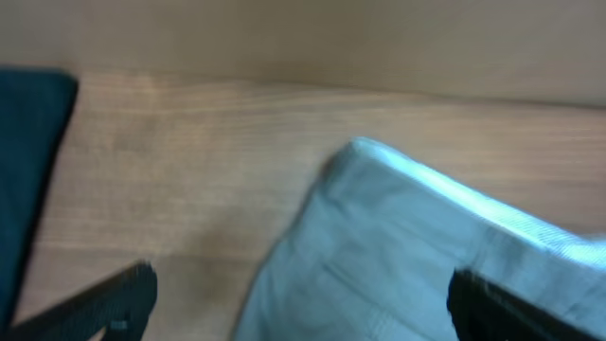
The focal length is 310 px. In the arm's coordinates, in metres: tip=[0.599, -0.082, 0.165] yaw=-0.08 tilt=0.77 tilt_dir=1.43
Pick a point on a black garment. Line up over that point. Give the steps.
Black garment: pixel (36, 91)
Spot straight below the gripper: (290, 274)
Offset right in the image ~ -0.227 m
Offset up in the image ~ 0.148 m
Image right, in the arm's axes = (cos(yaw), sin(yaw)) = (cos(-0.08), sin(-0.08)) = (0.997, -0.080)
Image up, in the arm's axes = (-sin(yaw), cos(yaw)) = (0.080, 0.997)
Move = offset right * image right + offset up * image up = -0.227 * (0.997, -0.080) + 0.148 * (0.080, 0.997) = (-0.214, 0.166) m
New position = tip + move = (0.599, -0.082) + (-0.214, 0.166) = (0.385, 0.084) m
Length of the move = sqrt((-0.214)**2 + 0.166**2) = 0.271 m
Already lined up (within 0.02 m)? 0.271 >= 0.02, so no
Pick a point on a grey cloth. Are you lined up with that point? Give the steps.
Grey cloth: pixel (394, 226)
Spot straight below the gripper: (290, 274)
Offset right in the image ~ 0.088 m
Offset up in the image ~ 0.039 m
Image right, in the arm's axes = (cos(yaw), sin(yaw)) = (cos(-0.08), sin(-0.08)) = (0.997, -0.080)
Image up, in the arm's axes = (-sin(yaw), cos(yaw)) = (0.080, 0.997)
Move = offset right * image right + offset up * image up = 0.088 * (0.997, -0.080) + 0.039 * (0.080, 0.997) = (0.091, 0.032) m
New position = tip + move = (0.599, -0.082) + (0.091, 0.032) = (0.690, -0.050) m
Length of the move = sqrt(0.091**2 + 0.032**2) = 0.096 m
Lined up (within 0.02 m)? 0.096 >= 0.02, so no
